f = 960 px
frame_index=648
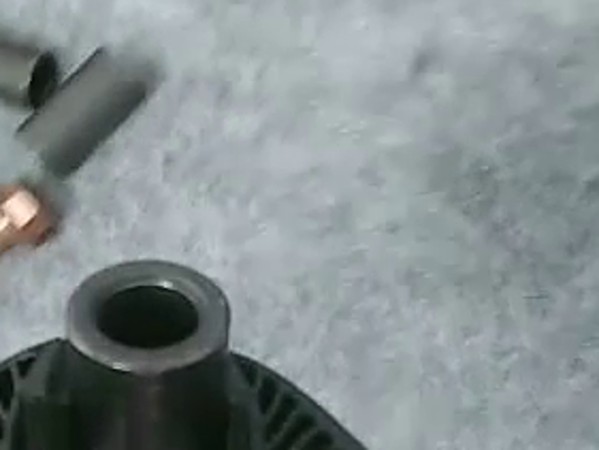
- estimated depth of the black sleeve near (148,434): 4.5 inches
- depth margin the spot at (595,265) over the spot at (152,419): 4.8 inches
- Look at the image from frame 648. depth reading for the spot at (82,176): 10.3 inches
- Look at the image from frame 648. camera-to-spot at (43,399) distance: 4.4 inches
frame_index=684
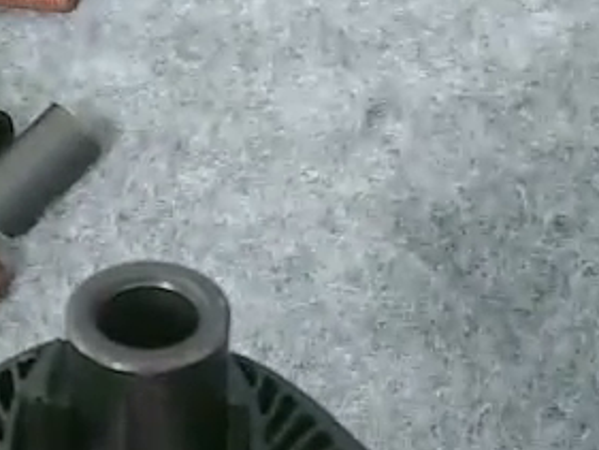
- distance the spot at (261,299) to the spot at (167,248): 1.1 inches
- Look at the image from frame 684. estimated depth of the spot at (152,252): 9.6 inches
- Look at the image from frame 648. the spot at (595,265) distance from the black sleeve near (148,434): 5.9 inches
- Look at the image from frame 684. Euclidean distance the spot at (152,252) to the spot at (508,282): 3.4 inches
